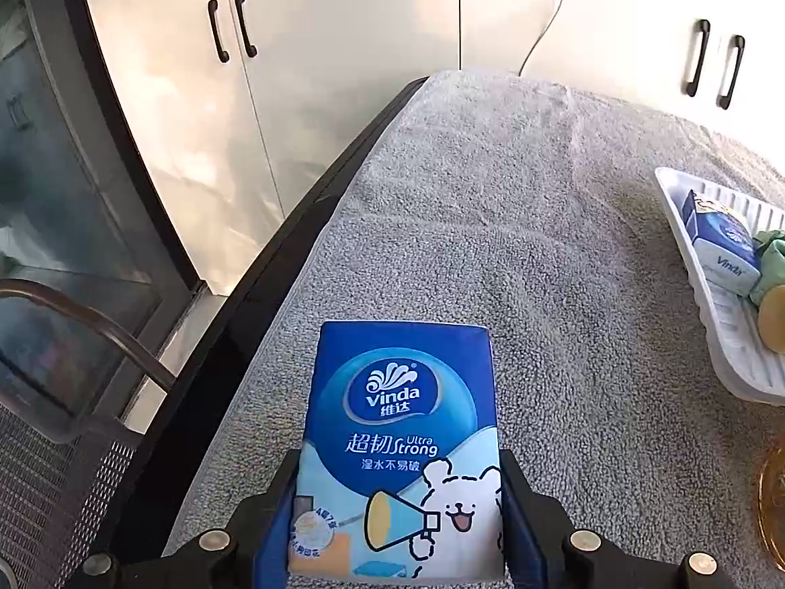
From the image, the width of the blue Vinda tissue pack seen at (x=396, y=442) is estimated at 5.0 cm.
